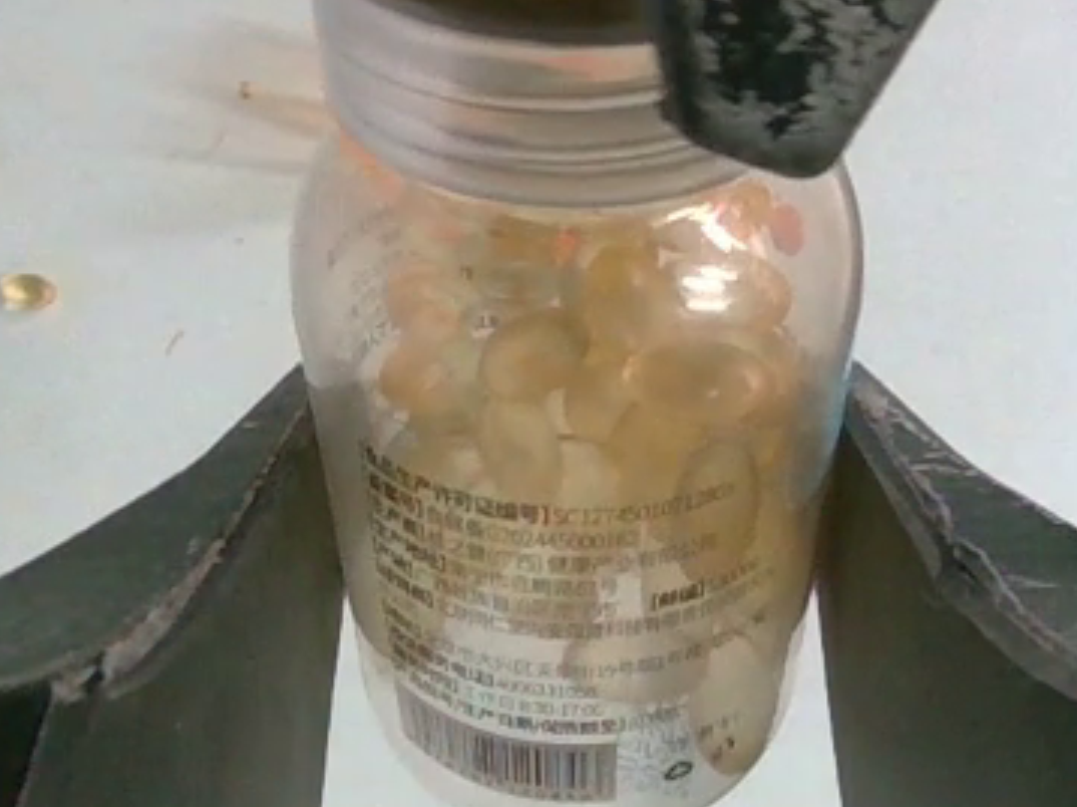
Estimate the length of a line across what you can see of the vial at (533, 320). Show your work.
True size ≈ 4.8 cm
Endpoints: (299, 320), (852, 320)
Size in the image = 852 - 299 = 553 px
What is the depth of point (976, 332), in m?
0.332
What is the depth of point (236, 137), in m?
0.348
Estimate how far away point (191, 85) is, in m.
0.352
